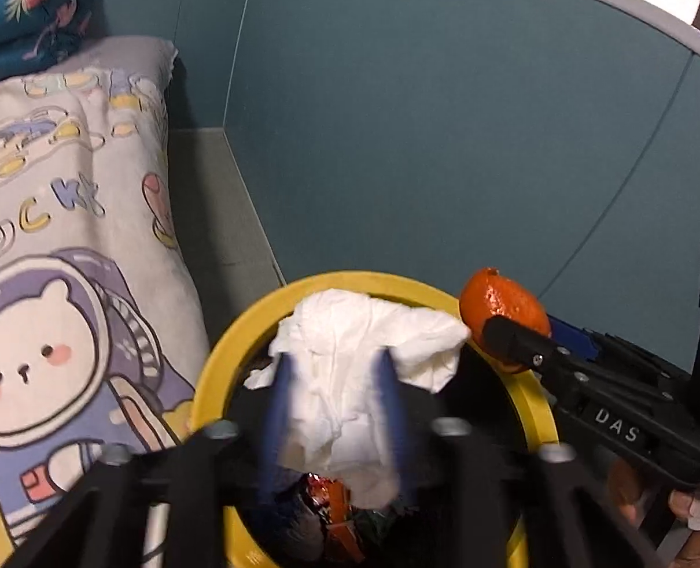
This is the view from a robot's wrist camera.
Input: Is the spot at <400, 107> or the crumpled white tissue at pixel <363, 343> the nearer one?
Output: The crumpled white tissue at pixel <363, 343>
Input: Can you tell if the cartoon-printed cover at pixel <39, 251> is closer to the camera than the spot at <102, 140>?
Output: Yes
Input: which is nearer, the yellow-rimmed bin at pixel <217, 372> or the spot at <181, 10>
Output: The yellow-rimmed bin at pixel <217, 372>
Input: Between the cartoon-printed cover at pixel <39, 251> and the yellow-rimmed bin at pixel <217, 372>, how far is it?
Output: 20.9 centimetres
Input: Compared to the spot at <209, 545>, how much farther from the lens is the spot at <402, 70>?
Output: 41.6 centimetres
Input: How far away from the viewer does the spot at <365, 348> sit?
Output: 13.0 centimetres
